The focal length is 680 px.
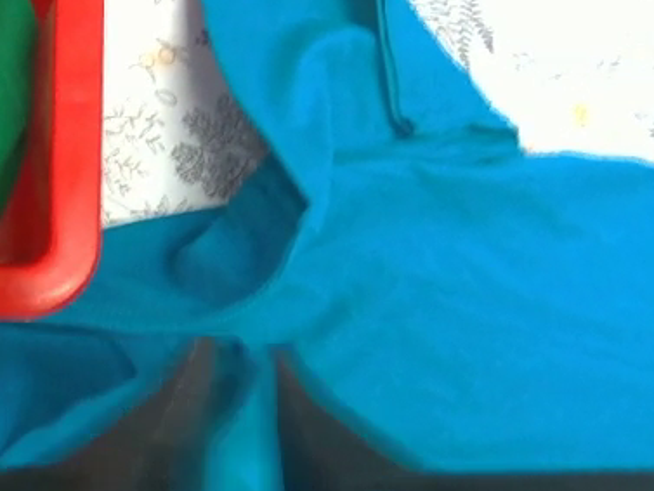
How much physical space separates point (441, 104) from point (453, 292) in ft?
0.283

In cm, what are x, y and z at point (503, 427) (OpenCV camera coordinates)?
(8.3, 8.7, 33.2)

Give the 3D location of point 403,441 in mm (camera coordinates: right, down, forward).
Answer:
(34, 88, 307)

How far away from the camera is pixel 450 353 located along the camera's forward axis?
32.2 cm

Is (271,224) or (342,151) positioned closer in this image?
(271,224)

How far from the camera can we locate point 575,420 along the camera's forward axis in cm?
35.3

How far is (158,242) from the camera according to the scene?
26.0 centimetres

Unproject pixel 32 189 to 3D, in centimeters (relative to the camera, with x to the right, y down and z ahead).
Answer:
(-9.4, -1.8, 20.9)

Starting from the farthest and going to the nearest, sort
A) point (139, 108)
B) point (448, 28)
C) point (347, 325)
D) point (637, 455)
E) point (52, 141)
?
point (637, 455) → point (448, 28) → point (347, 325) → point (139, 108) → point (52, 141)

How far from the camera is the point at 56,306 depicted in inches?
6.83

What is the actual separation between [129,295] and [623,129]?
0.294 meters

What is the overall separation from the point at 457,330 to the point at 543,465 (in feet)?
0.274

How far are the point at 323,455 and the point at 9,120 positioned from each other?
0.179 meters

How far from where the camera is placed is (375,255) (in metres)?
0.307

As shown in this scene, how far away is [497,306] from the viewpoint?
337mm

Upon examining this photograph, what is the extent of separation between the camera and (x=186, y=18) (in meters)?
0.282

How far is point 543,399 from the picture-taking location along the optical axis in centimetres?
34.6

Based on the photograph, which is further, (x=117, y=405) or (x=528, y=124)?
(x=528, y=124)

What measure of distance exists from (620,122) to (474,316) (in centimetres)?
14.9

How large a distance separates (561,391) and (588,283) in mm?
58

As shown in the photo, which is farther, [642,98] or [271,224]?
[642,98]

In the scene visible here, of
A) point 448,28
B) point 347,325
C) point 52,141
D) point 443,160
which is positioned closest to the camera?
point 52,141

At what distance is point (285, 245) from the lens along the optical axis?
240 mm
